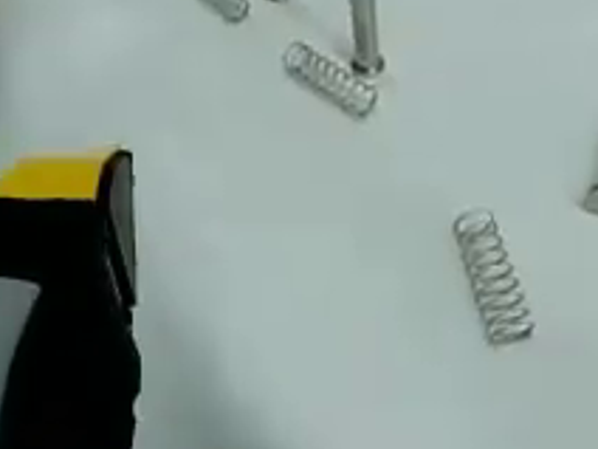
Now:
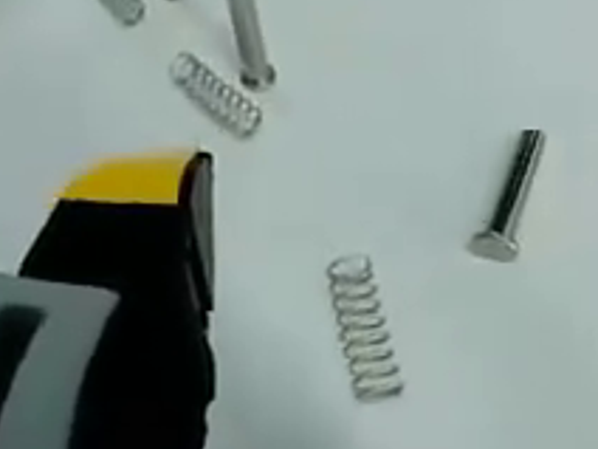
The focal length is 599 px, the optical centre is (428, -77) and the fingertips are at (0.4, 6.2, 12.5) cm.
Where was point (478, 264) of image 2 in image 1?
[590, 218]
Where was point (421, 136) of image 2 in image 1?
[528, 113]
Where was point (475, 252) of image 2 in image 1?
[587, 208]
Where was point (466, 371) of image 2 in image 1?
[585, 318]
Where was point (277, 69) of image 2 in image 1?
[386, 58]
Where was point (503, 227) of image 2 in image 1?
out of view
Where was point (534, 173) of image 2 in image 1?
out of view
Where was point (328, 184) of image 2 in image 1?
[445, 153]
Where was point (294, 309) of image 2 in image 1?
[423, 261]
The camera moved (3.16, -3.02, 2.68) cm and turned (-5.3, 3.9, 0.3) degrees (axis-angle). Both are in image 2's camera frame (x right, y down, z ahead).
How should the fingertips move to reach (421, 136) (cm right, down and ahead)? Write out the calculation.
Match in image 1: (528, 113)
Lens distortion: small
Without the rotation = (528, 113) rotated by (5.3, -3.9, -0.3) degrees = (485, 52)
Shift in y = 52 - 136 = -84 px
Pixels from centre = 52 - (-77) = 129 px
Depth = (focal length * move down - pixels from centre * move ahead) / shift = (599 * (-3.02) - 129 * 2.68) / (-84) = (-1808.98 - 345.72) / (-84) = -2154.7 / (-84) = 25.7 cm
Right of the camera ≈ -0.3 cm
Down from the camera ≈ 9.6 cm
Offset = (right, down, depth) - fingertips = (-0.3, 9.6, 25.7) - (0.4, 6.2, 12.5) = (-0.7, 3.4, 13.2) cm
Between the fingers? no
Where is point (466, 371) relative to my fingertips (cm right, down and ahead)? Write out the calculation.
Match in image 1: (585, 318)
Lens distortion: too large to triangulate
Estimated depth ≈ 15.3 cm
Right of the camera ≈ 1.2 cm
Down from the camera ≈ 14.5 cm
Offset = (right, down, depth) - fingertips = (1.2, 14.5, 15.3) - (0.4, 6.2, 12.5) = (0.8, 8.3, 2.8) cm
Between the fingers? no
